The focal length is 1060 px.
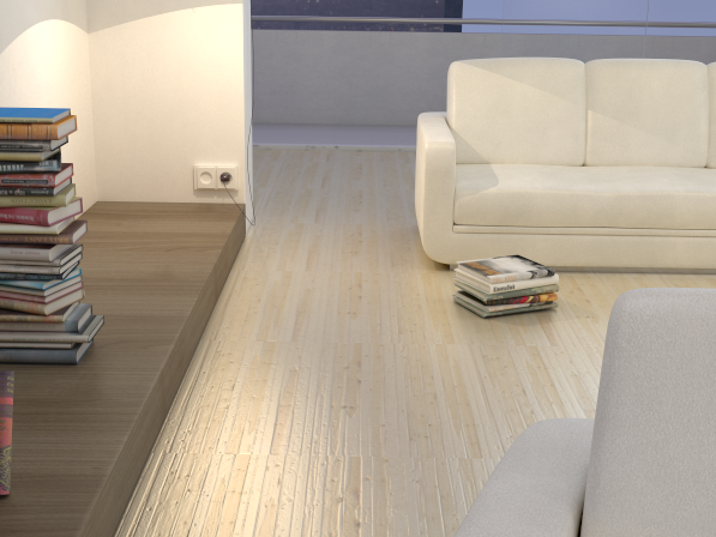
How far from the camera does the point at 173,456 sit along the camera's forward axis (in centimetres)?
280

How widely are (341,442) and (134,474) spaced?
0.58 m

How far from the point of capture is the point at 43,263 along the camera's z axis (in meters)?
2.91

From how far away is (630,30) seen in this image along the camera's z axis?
291 inches

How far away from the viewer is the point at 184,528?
96.2 inches

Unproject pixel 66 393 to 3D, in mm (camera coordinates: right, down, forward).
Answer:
(-764, 329, 2780)

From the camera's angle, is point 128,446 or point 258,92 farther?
point 258,92

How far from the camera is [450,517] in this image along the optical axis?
2.51 meters

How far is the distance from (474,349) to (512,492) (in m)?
2.24

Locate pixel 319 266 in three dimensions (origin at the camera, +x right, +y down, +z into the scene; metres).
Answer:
(-0.17, -0.01, 4.63)

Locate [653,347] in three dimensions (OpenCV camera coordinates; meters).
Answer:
(0.37, 0.10, 1.35)

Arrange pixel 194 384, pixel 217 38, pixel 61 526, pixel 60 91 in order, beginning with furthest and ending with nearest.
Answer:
pixel 217 38
pixel 60 91
pixel 194 384
pixel 61 526

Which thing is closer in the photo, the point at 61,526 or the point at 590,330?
the point at 61,526

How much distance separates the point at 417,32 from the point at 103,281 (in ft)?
17.3

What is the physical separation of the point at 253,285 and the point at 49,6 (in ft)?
4.54

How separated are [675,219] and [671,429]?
3.35 m

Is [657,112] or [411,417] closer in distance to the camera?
[411,417]

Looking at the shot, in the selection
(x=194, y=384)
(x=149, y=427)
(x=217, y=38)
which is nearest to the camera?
(x=149, y=427)

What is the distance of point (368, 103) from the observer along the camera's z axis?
8.64m

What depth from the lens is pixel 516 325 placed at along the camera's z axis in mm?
3899

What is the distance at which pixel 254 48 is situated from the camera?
8.52 meters

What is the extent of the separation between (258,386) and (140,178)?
2.07 m

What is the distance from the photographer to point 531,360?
3.55 metres
